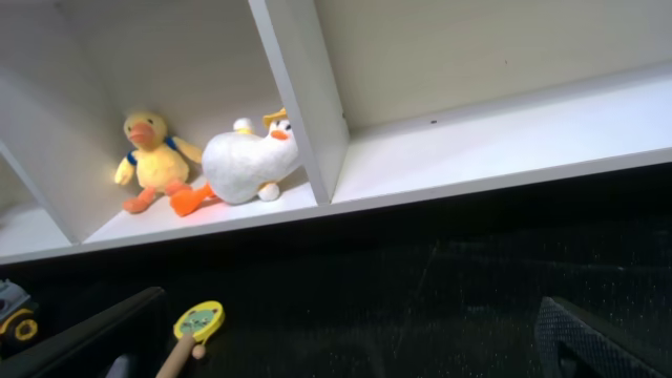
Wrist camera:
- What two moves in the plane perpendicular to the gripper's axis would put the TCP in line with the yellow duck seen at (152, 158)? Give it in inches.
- You'd move 9.6 in left and 3.9 in down.
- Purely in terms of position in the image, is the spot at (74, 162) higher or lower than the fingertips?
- The spot at (74, 162) is higher in the image.
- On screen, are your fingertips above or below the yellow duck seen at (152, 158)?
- The fingertips appear below the yellow duck seen at (152, 158) in the image.
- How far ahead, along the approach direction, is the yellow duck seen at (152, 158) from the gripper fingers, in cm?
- 33.8 cm or so.
